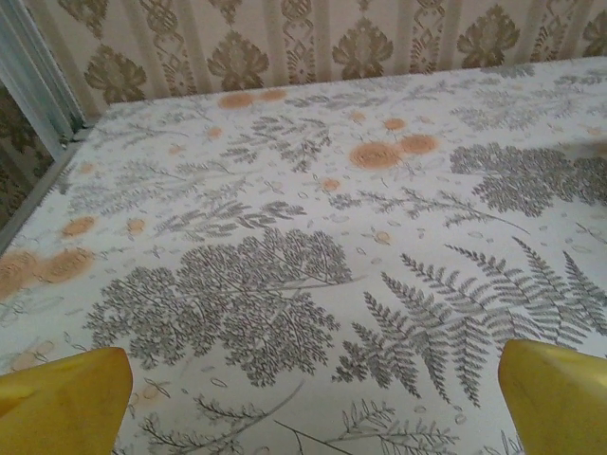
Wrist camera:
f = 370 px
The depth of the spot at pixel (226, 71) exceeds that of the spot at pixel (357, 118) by 67 mm.
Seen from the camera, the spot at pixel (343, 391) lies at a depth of 173 mm.
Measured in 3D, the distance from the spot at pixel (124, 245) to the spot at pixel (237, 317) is 108 mm.
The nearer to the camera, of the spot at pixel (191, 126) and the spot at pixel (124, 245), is the spot at pixel (124, 245).
